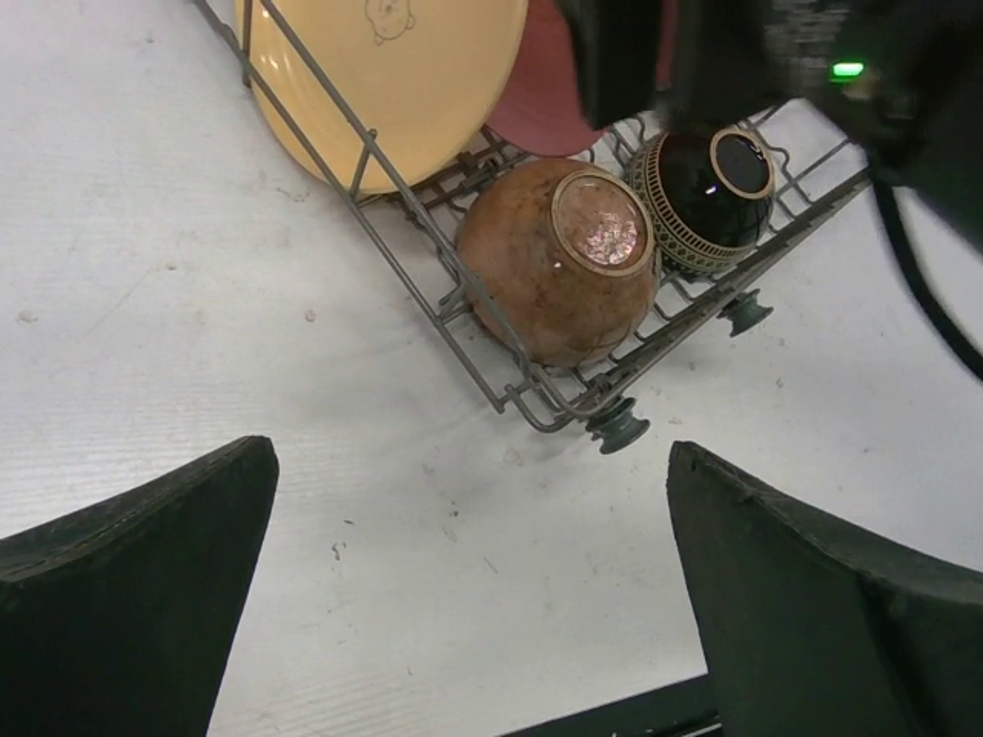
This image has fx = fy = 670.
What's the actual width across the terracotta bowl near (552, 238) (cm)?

roughly 10.3 cm

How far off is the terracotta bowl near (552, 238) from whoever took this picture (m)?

roughly 0.357 m

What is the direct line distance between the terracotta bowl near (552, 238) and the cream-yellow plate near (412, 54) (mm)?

roughly 120 mm

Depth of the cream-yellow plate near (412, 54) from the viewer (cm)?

roughly 34.5 cm

